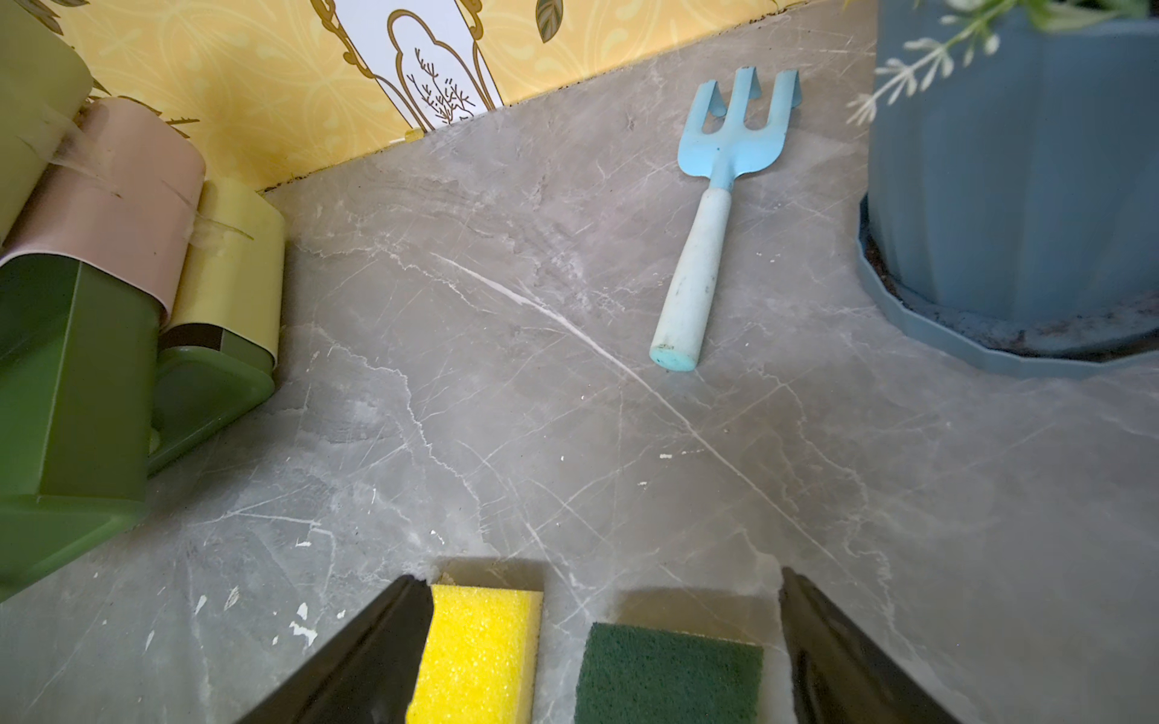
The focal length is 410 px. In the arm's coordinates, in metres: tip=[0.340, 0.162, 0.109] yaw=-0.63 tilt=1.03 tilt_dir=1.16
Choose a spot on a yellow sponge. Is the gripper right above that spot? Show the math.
Yellow sponge: at (477, 672)
Where the gripper would land: (676, 608)
Offset right in the image ≈ -0.087 m
Offset up in the image ≈ -0.024 m
Image right, in the arm's axes = (cos(yaw), sin(yaw)) = (cos(-0.63), sin(-0.63)) = (0.808, -0.589)
Image up, in the arm's axes = (-sin(yaw), cos(yaw)) = (0.589, 0.808)
Move = offset right × image right + offset up × image up = -0.087 × (0.808, -0.589) + (-0.024) × (0.589, 0.808) = (-0.084, 0.032) m
New position = tip + move = (0.340, 0.162) + (-0.084, 0.032) = (0.256, 0.194) m
Distance to move = √((-0.084)² + 0.032²) = 0.090 m
Lined up (within 0.02 m)? 0.090 ≥ 0.02, so no
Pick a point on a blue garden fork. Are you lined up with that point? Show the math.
Blue garden fork: at (734, 152)
Where the gripper would land: (676, 608)
Offset right in the image ≈ 0.064 m
Offset up in the image ≈ 0.225 m
Image right, in the arm's axes = (cos(yaw), sin(yaw)) = (cos(-0.63), sin(-0.63)) = (0.808, -0.589)
Image up, in the arm's axes = (-sin(yaw), cos(yaw)) = (0.589, 0.808)
Move = offset right × image right + offset up × image up = 0.064 × (0.808, -0.589) + 0.225 × (0.589, 0.808) = (0.184, 0.144) m
New position = tip + move = (0.340, 0.162) + (0.184, 0.144) = (0.524, 0.306) m
Distance to move = √(0.184² + 0.144²) = 0.234 m
Lined up (within 0.02 m)? 0.234 ≥ 0.02, so no
